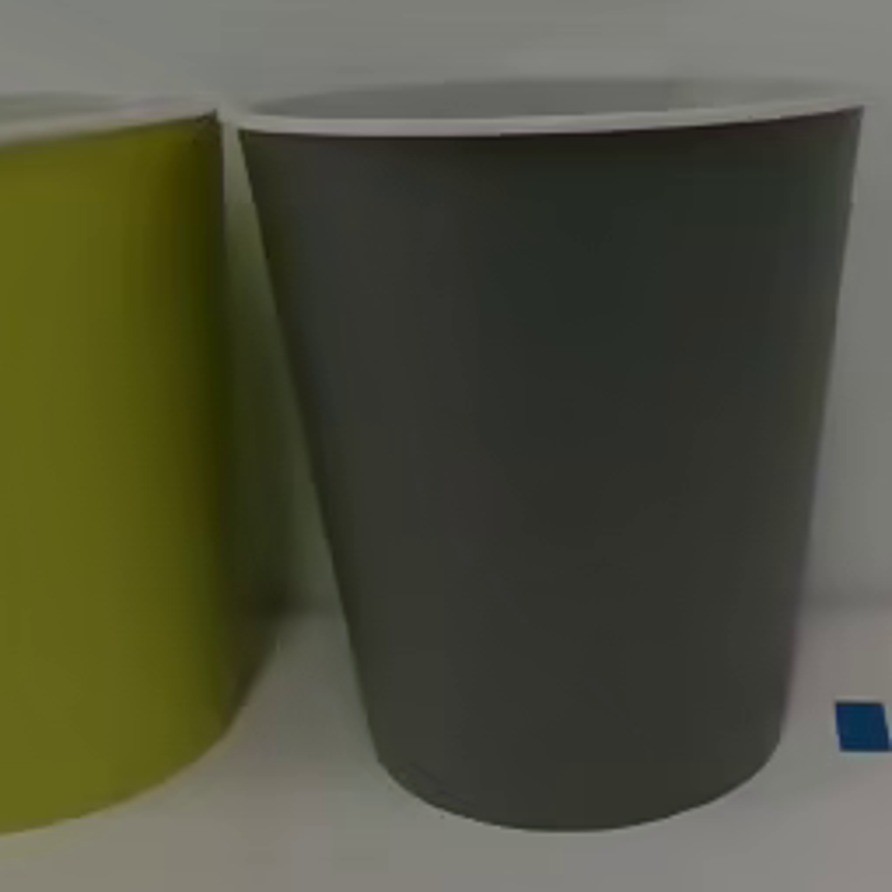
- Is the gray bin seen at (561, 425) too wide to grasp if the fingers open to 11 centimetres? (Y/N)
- Y
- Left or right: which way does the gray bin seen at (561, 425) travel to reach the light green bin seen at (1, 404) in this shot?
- left
